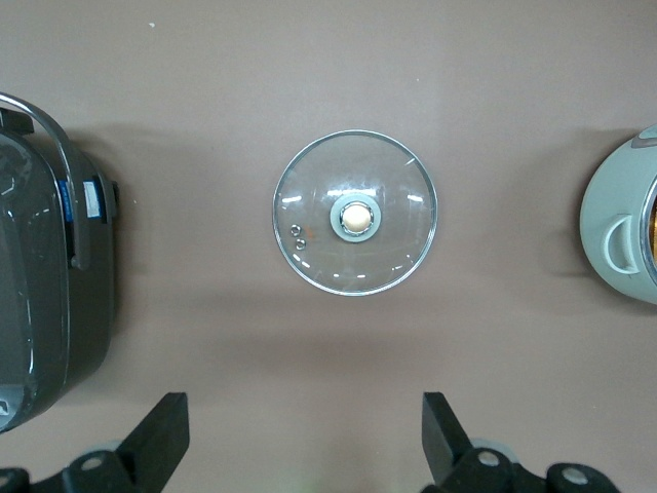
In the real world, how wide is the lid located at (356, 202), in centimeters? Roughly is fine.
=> 24 cm
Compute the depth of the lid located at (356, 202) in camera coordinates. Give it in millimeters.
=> 548 mm
